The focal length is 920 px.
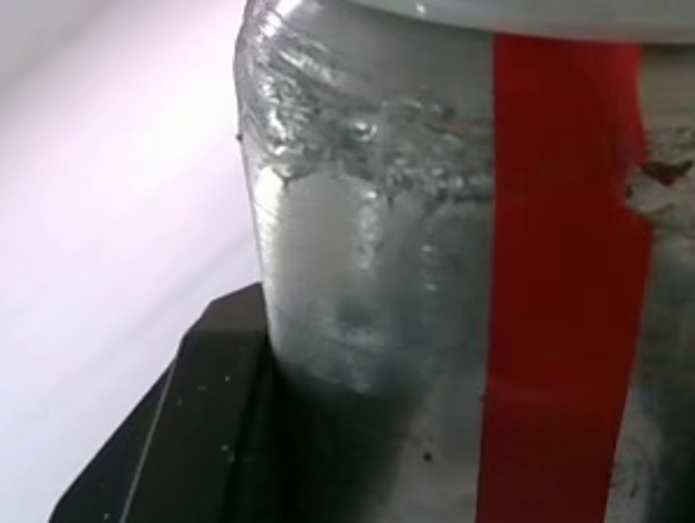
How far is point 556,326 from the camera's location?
61 millimetres

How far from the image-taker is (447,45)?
2.22 inches

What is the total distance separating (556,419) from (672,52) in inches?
1.03

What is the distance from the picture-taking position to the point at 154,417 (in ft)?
0.237

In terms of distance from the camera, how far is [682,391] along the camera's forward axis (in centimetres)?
6.4

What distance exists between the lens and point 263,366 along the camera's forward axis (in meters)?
0.076

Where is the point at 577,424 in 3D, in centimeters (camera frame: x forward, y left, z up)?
(6.4, -1.6, -1.1)

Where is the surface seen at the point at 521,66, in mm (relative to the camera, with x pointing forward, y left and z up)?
(56, -11, 12)

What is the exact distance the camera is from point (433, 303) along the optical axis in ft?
0.202

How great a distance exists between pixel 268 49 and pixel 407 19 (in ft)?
0.040

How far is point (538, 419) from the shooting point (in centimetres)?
6.4

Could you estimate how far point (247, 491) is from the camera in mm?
66

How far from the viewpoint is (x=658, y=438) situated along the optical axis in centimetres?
6.6

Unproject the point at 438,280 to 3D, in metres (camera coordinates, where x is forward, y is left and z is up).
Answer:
(0.061, -0.006, -0.001)
